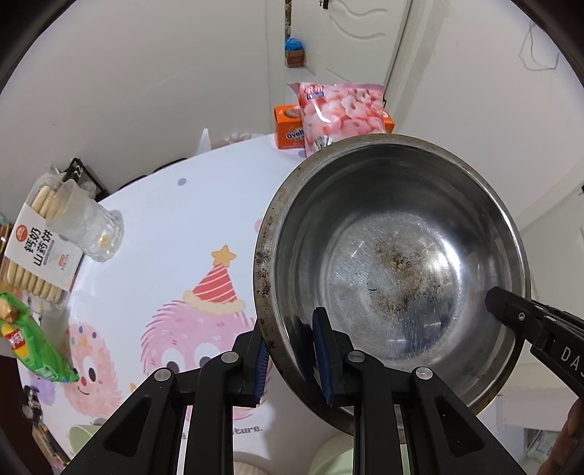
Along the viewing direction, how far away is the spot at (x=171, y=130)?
733 millimeters
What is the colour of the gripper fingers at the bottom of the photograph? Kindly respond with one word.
Black
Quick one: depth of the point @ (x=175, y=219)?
279 millimeters
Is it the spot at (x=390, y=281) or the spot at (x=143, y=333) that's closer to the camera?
The spot at (x=390, y=281)
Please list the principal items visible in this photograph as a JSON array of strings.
["large metal bowl", "black gripper", "pink bag", "orange box", "clear glass", "bundle of light-coloured sticks", "green packet or bottle", "white table surface with pink designs"]
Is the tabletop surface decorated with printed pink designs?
Yes, it is.
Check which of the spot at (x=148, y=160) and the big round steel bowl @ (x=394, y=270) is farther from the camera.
The spot at (x=148, y=160)
